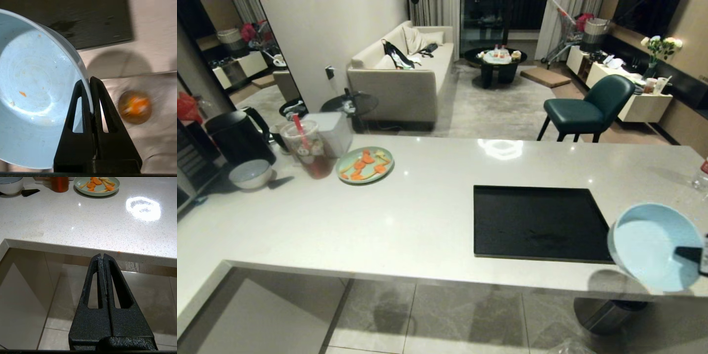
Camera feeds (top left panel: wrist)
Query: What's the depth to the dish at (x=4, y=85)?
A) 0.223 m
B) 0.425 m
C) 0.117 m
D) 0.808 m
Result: A)
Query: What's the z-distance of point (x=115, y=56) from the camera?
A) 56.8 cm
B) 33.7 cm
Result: B)
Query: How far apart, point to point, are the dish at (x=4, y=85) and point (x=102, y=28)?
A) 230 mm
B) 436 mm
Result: A)
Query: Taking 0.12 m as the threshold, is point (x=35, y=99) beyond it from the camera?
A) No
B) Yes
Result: B)
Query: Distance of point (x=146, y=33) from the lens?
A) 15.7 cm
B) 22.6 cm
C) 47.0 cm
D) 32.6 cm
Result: D)
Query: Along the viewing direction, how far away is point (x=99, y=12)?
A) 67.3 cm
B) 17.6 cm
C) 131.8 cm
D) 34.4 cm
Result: D)
